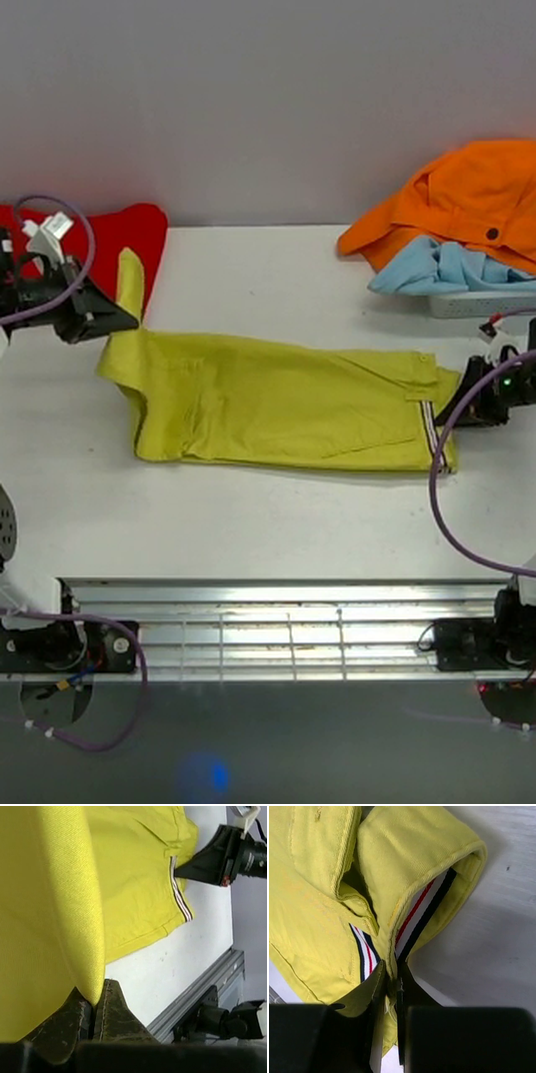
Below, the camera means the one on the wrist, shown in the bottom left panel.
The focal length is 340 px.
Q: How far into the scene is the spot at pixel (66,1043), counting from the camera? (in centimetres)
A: 7.7 cm
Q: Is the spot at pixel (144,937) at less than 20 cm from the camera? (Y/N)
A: N
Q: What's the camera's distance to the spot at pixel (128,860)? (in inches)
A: 20.0 in
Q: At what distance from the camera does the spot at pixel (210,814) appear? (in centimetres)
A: 75.1 cm
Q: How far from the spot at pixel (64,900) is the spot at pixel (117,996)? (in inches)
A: 1.5 in
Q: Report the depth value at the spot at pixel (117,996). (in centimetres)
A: 12.0 cm
